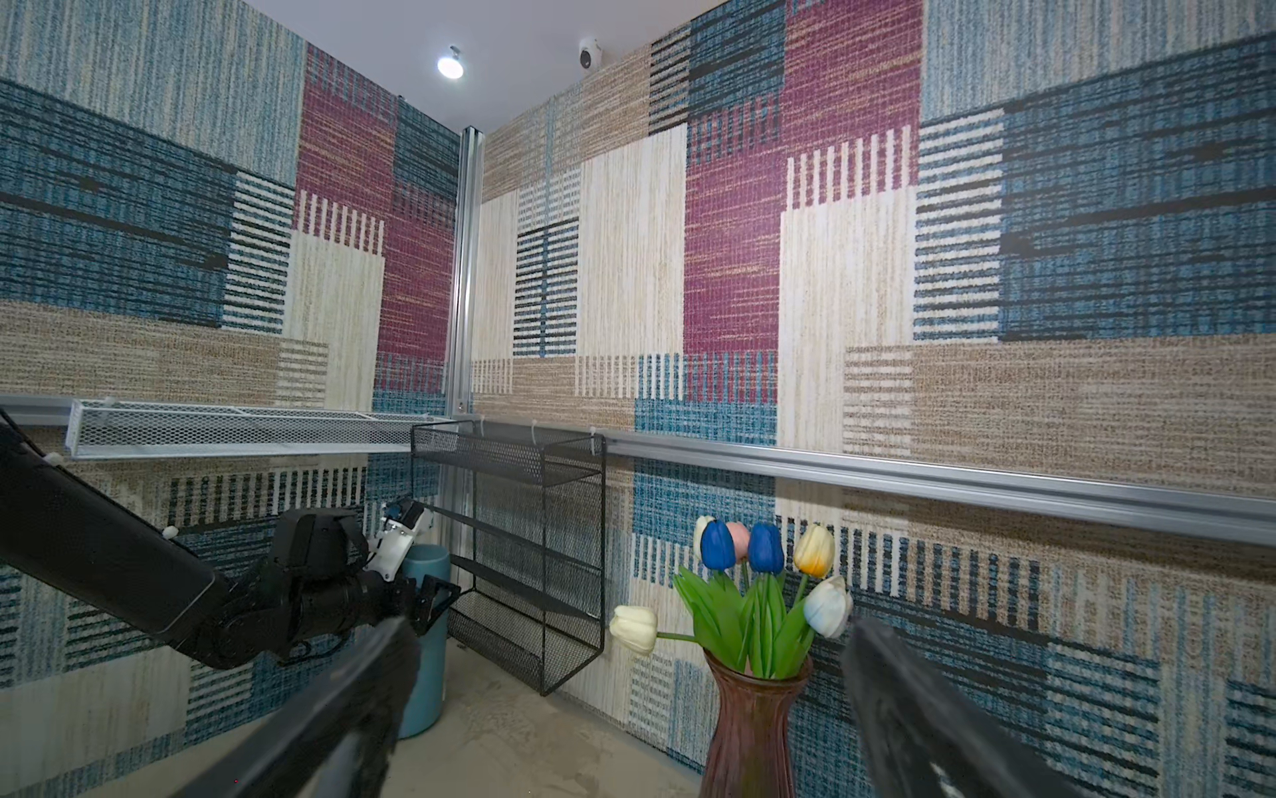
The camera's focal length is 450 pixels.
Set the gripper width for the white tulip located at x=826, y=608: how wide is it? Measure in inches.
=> 1.5 in
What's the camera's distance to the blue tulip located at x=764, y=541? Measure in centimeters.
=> 44.3 cm
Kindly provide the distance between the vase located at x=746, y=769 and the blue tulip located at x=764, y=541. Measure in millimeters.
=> 181 mm
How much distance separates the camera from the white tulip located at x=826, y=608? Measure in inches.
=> 14.3 in
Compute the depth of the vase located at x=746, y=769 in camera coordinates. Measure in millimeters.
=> 393 mm
